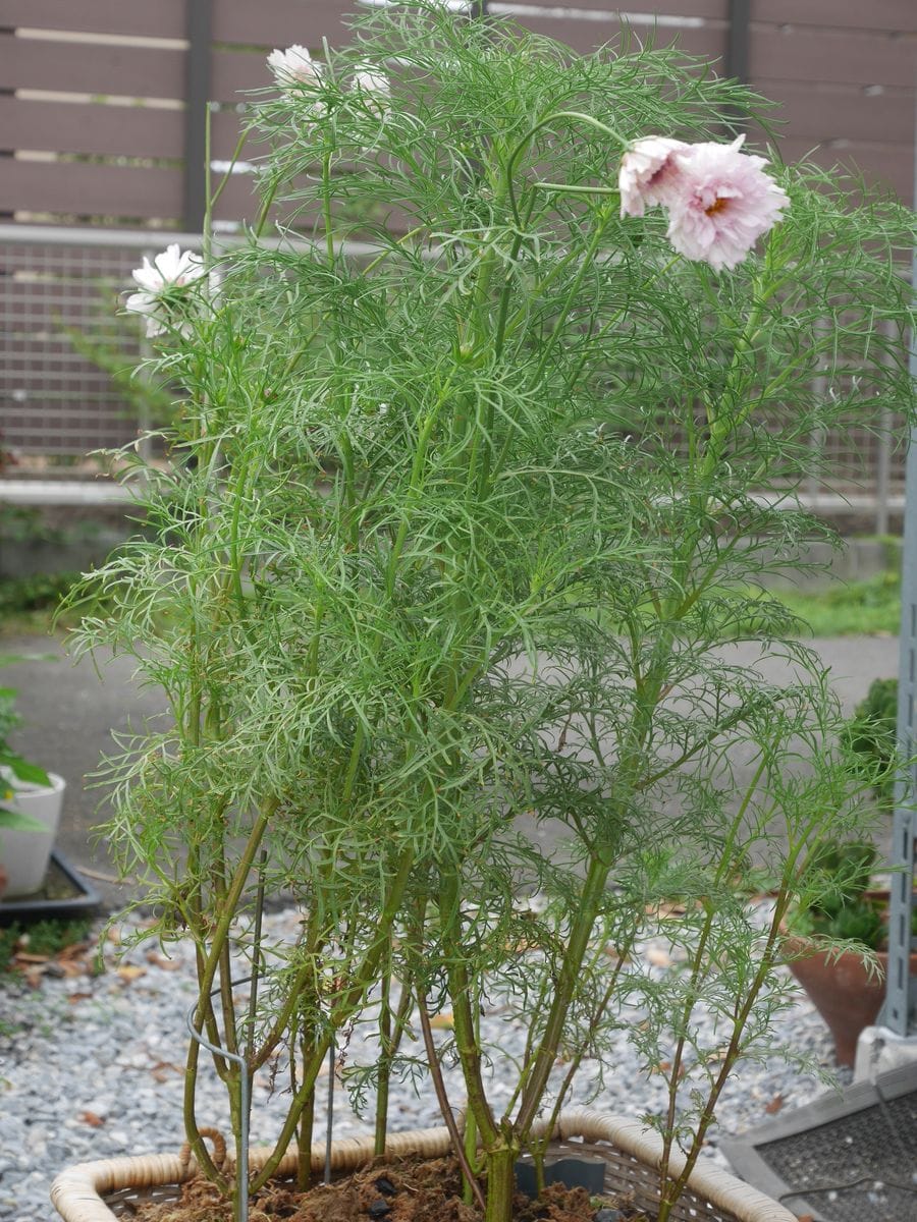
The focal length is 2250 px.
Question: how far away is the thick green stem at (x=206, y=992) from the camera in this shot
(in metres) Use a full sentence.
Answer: The thick green stem at (x=206, y=992) lies at roughly 1.40 m from the camera.

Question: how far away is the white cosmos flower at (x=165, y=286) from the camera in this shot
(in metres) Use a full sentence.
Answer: The white cosmos flower at (x=165, y=286) lies at roughly 1.41 m from the camera.

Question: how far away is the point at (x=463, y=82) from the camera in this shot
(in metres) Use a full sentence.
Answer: The point at (x=463, y=82) lies at roughly 1.32 m from the camera.

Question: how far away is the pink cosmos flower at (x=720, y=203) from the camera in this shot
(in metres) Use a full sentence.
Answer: The pink cosmos flower at (x=720, y=203) lies at roughly 1.17 m from the camera.

